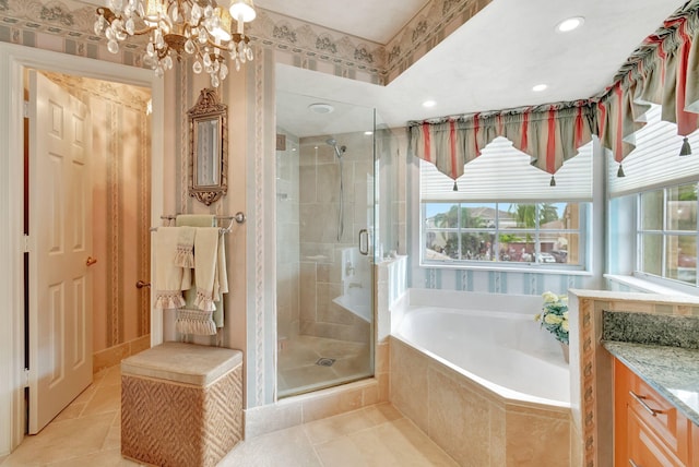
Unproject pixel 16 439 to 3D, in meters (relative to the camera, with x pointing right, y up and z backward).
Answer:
(-1.80, -1.12, -1.63)

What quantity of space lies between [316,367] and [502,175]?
2319mm

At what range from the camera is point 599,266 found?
8.13 feet

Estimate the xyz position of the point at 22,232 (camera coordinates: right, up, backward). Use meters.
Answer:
(-1.79, 0.00, -1.65)

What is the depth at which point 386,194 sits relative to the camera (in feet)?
9.06

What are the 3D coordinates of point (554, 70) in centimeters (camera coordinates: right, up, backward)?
(130, 104, -192)

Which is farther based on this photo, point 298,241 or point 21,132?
point 298,241

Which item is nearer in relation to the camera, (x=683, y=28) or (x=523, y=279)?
(x=683, y=28)

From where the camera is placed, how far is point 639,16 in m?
1.44

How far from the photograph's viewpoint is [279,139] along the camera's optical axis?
203 cm

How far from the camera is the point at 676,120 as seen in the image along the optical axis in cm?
153

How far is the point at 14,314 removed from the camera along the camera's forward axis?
5.29 feet

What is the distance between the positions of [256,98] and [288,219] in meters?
0.92

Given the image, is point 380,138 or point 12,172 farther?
point 380,138

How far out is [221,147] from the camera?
69.5 inches

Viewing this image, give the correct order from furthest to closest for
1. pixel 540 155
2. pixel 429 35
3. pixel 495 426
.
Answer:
pixel 540 155, pixel 429 35, pixel 495 426

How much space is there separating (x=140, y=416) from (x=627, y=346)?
7.23 feet

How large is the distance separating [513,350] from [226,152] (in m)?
2.49

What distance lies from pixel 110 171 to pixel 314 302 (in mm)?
2030

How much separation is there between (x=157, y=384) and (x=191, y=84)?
168cm

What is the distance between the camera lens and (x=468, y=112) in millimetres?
2652

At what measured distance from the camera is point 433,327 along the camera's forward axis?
2.64 metres

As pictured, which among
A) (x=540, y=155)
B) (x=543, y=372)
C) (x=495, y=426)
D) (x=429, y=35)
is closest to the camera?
(x=495, y=426)
